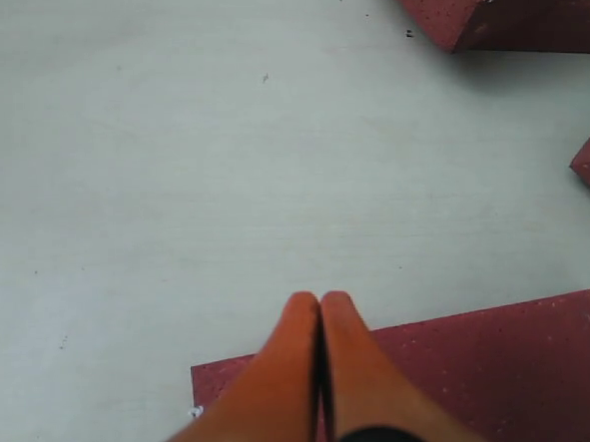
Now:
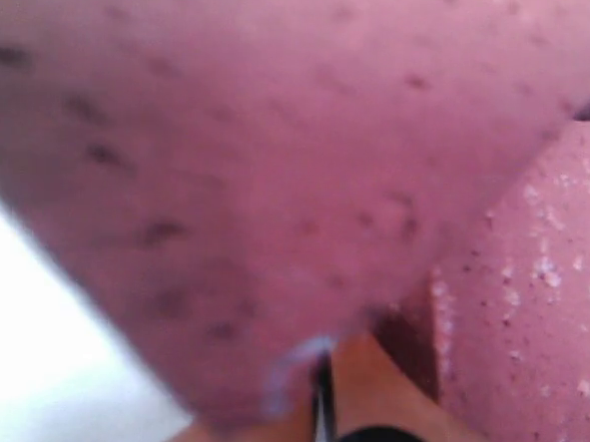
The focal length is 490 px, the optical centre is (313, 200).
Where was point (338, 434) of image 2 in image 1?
on the gripper
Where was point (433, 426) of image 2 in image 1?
on the gripper
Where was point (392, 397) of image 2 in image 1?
on the gripper
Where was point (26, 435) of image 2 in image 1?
[434, 138]
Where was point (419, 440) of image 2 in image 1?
on the gripper
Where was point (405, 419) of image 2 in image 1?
on the gripper
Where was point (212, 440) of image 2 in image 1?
on the gripper
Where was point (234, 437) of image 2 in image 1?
on the gripper
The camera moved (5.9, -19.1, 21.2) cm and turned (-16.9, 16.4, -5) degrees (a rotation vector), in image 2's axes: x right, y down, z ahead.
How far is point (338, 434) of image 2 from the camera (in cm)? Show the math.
Match in image 1: it moves with the camera, so can't triangulate
Estimated depth ~ 6.3 cm
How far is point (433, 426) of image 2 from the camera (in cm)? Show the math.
Match in image 1: it moves with the camera, so can't triangulate
Estimated depth ~ 6.5 cm
